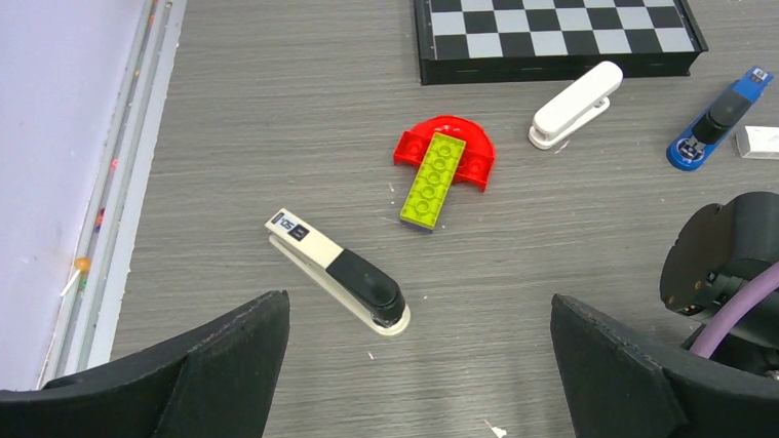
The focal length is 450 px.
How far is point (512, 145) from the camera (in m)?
0.467
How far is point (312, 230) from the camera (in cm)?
37.4
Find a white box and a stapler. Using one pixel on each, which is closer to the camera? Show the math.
White box: at (767, 143), depth ≈ 45.6 cm
Stapler: at (349, 277), depth ≈ 34.4 cm
Comparison: 34.4 < 45.6
Answer: stapler
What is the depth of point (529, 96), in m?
0.493
